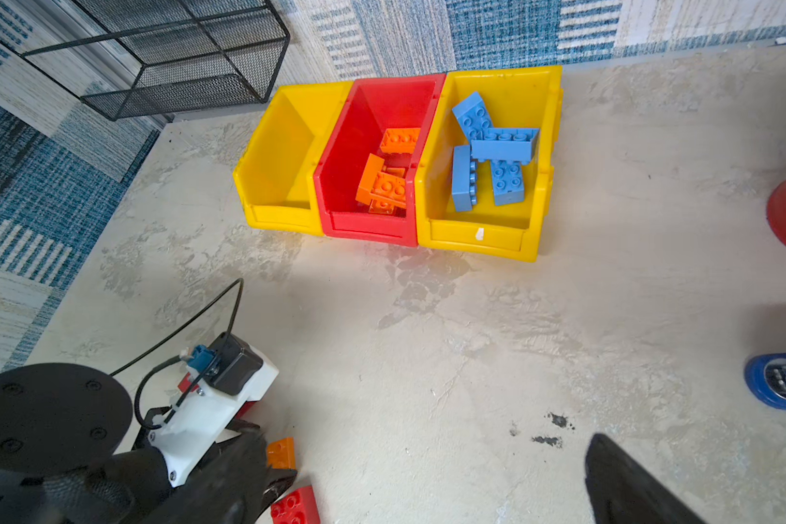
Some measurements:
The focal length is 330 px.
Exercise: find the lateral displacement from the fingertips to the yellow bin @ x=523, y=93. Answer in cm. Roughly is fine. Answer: Right 11 centimetres
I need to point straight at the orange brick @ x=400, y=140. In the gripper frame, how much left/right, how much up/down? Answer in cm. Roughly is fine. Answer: Left 3 centimetres; up 4 centimetres
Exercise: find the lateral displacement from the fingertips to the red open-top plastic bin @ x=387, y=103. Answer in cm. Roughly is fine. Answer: Left 4 centimetres
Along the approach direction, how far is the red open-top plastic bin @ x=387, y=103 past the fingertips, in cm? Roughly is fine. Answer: 39 centimetres
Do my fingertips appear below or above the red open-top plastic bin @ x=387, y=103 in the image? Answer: Below
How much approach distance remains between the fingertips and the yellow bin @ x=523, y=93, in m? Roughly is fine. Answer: 0.33 metres
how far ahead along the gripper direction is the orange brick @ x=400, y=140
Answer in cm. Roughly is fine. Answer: 40 centimetres
